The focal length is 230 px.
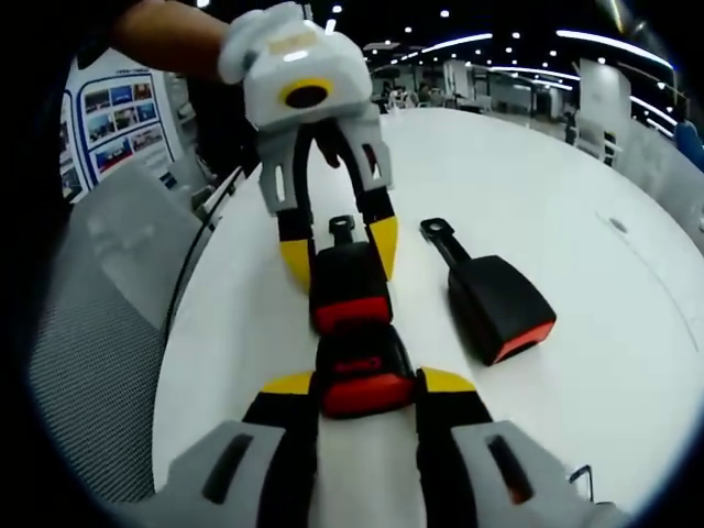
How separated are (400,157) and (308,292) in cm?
34.8

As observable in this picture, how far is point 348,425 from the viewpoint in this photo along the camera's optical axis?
106mm

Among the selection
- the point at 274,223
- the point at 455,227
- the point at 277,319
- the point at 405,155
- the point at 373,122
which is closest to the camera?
the point at 373,122

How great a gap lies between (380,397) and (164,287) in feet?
0.88

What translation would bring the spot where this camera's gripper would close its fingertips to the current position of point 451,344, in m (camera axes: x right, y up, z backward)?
(0.054, 0.014, -0.008)

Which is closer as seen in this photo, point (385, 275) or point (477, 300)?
point (477, 300)

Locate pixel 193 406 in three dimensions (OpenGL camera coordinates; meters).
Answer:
(-0.123, -0.101, -0.115)

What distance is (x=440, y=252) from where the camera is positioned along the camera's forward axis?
7.75 inches

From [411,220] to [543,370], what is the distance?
191mm

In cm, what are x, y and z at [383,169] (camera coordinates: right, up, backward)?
(1.6, 7.0, -15.3)

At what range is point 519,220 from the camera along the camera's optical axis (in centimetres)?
21.6

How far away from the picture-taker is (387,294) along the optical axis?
0.462ft

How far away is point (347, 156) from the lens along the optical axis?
0.514ft

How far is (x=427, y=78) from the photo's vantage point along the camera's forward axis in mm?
4186

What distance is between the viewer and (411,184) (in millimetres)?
310

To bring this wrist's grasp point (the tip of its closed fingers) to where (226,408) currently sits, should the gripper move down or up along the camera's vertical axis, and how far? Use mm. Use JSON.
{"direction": "down", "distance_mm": 32}

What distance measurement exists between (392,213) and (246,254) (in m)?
0.17

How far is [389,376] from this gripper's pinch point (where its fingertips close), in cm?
2.7

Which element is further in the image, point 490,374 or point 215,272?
point 215,272

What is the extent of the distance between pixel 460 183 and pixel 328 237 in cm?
20.9

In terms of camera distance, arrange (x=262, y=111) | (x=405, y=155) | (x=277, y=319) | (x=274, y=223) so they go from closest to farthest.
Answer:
1. (x=262, y=111)
2. (x=277, y=319)
3. (x=274, y=223)
4. (x=405, y=155)

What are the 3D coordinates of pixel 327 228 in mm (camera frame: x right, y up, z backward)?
(-36, 46, -252)

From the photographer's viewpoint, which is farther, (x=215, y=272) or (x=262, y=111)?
(x=215, y=272)

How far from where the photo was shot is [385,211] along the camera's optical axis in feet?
0.53

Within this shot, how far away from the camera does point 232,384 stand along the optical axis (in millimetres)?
129

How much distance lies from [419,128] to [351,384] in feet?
2.60

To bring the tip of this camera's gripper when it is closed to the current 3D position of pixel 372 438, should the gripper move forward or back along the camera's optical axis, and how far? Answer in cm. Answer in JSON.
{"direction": "back", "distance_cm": 2.6}
